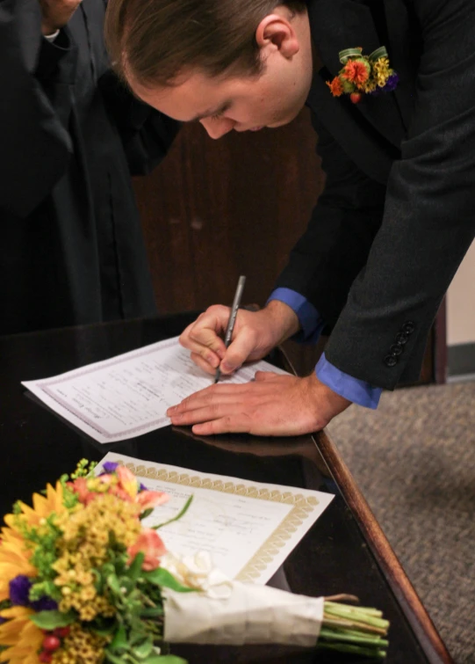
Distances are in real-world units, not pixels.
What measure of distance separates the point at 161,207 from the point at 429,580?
1.39m

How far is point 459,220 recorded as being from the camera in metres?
1.04

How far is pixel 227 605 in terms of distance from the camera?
68cm

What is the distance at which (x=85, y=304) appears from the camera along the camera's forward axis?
6.24ft

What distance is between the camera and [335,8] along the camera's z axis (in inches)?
42.6

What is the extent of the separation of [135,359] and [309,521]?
550 millimetres

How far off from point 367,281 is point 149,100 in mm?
383

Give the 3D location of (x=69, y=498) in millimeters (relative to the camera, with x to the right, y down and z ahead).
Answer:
(-128, 127, 625)

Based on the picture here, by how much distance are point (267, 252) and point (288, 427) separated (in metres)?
1.76

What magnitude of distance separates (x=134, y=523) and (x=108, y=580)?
0.15 ft

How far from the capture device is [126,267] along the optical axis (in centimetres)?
198

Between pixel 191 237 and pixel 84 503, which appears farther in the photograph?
pixel 191 237

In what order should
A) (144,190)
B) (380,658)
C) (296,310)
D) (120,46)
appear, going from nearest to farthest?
1. (380,658)
2. (120,46)
3. (296,310)
4. (144,190)

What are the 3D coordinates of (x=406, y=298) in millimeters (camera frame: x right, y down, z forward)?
(225, -44, 1091)

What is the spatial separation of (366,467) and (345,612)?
6.00 feet

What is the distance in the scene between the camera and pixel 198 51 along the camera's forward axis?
1.00 metres

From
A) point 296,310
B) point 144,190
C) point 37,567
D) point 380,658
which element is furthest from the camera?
point 144,190

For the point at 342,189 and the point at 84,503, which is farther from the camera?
the point at 342,189

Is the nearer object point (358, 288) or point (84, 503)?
point (84, 503)

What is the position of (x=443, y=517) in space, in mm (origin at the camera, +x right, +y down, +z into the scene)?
(565, 508, 2246)

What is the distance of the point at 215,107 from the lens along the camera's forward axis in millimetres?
1089

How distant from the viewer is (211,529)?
901mm

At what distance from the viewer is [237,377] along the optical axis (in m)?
1.31
